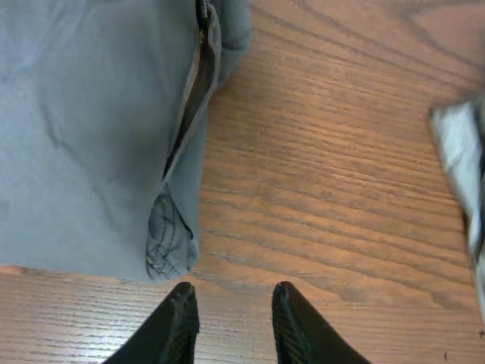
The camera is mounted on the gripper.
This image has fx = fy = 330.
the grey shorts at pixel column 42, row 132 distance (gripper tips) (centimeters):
12.7
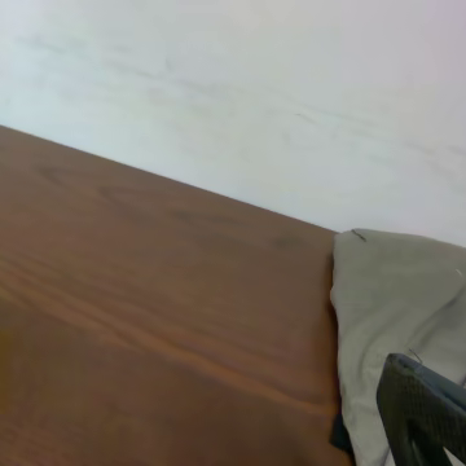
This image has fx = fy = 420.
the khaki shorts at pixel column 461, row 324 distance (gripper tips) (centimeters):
37.0
